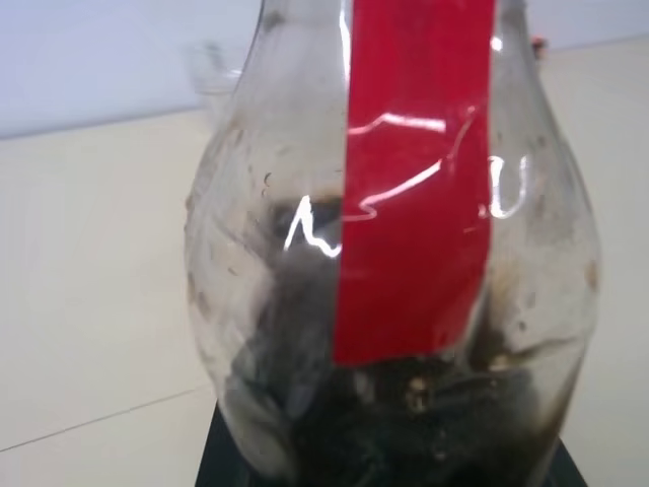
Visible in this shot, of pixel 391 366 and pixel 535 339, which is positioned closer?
pixel 391 366

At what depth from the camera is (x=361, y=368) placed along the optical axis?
0.235 ft

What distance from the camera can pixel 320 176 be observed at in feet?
0.560

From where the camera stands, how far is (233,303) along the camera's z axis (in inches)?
5.52

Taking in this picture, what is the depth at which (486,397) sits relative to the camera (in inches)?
3.39

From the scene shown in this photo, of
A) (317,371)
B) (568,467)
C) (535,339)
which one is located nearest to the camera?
(568,467)

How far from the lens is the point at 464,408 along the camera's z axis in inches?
2.59

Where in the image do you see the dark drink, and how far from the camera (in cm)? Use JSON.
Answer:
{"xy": [384, 427], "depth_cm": 5.9}

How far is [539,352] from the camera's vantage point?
0.399ft

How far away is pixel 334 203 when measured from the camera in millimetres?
163

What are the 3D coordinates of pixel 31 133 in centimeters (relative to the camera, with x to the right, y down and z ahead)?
(-33.2, -13.0, 44.8)

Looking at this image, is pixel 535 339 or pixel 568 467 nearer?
pixel 568 467

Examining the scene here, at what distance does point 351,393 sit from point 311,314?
62mm

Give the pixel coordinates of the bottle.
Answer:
[406, 254]

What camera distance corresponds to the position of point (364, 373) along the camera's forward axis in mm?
70

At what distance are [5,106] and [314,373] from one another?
0.518m

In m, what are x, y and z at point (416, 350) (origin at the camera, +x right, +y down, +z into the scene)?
(0.029, 0.032, 0.123)

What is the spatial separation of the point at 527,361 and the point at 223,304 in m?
0.101
